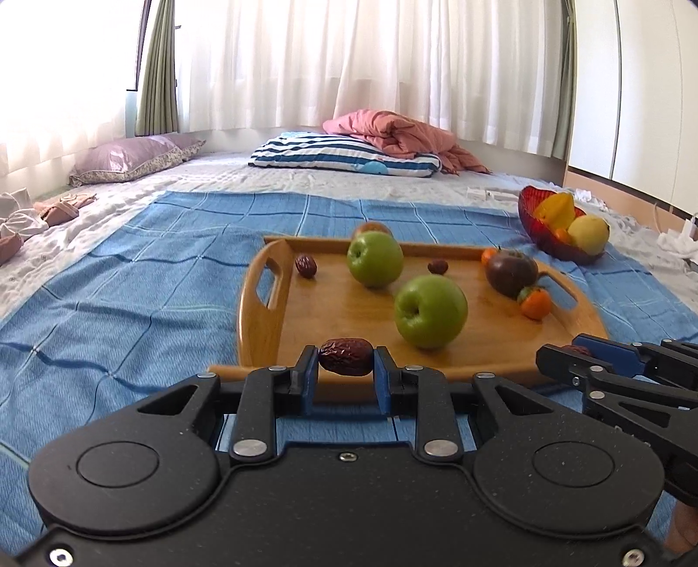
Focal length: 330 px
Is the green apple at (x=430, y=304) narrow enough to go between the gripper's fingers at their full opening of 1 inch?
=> no
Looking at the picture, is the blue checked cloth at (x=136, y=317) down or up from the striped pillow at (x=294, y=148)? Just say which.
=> down
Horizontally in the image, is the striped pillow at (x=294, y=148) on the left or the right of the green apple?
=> left
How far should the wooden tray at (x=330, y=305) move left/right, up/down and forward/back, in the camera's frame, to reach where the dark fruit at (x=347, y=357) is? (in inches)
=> right by 0.6, down by 0.3, back by 6.6
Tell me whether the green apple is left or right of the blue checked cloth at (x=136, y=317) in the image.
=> right
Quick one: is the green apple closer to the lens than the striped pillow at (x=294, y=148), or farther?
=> closer
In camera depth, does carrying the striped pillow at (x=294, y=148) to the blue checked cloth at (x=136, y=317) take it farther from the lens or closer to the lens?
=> closer
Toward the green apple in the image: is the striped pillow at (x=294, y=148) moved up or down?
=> down
